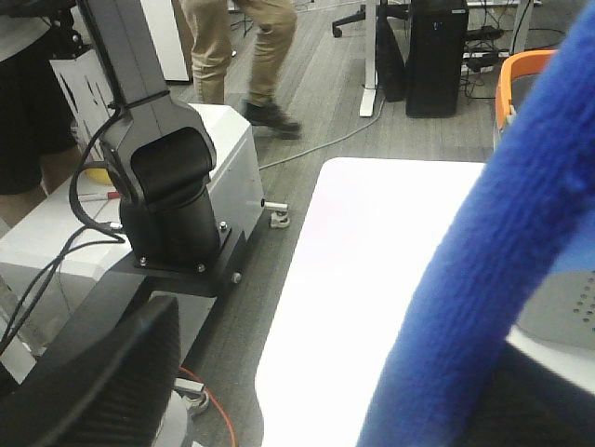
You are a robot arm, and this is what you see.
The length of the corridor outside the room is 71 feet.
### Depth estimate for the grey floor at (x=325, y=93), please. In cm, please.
245.5cm.

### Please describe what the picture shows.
The picture shows an indoor workspace with a dark robot arm beside a white table, a blurred blue object close to the camera, and people standing in the background.

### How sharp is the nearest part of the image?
Blurred and out of focus.

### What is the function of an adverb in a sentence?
An adverb modifies a verb, an adjective or another adverb.

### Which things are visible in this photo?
A robot arm, a white table, a blurred blue object, cables, a grey floor, a black computer tower and the legs of people are visible.

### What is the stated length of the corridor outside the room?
71 feet.

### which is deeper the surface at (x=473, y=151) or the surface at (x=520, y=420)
The surface at (x=473, y=151) lies farther out.

